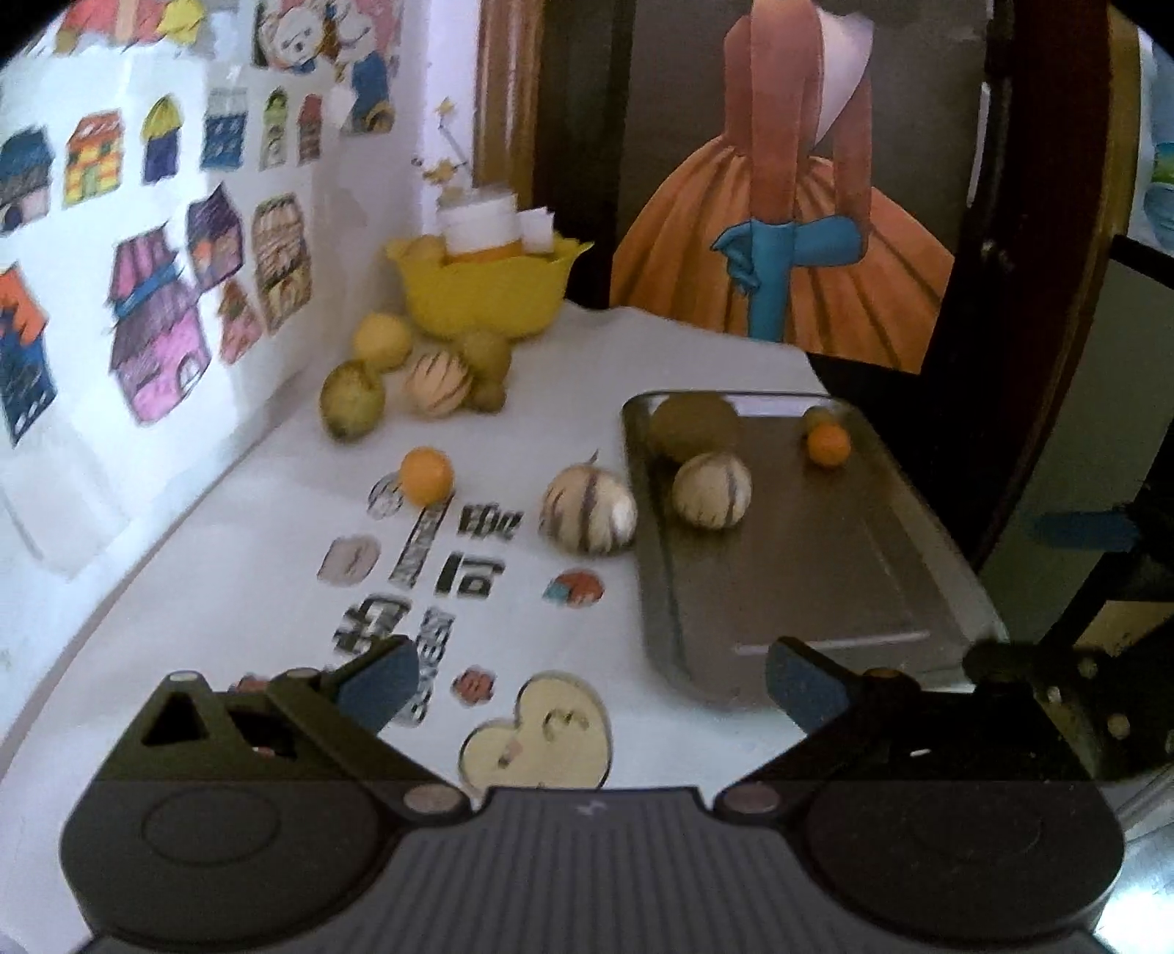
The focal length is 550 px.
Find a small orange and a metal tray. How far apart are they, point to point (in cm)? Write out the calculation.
Small orange: at (425, 472), depth ~ 30.9 cm
Metal tray: at (841, 561), depth ~ 30.4 cm
Offset in the image plane ~ 25.4 cm
Depth offset = 30.9 - 30.4 = 0.5 cm
Distance = sqrt(offset in the image plane**2 + depth offset**2) = sqrt(25.4**2 + 0.5**2) = 25.4 cm
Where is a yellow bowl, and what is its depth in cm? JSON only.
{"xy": [515, 296], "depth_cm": 48.9}
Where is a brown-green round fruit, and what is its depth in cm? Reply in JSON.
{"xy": [352, 395], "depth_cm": 35.9}
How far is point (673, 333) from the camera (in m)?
0.608
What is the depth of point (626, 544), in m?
0.308
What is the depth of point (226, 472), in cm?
32.6
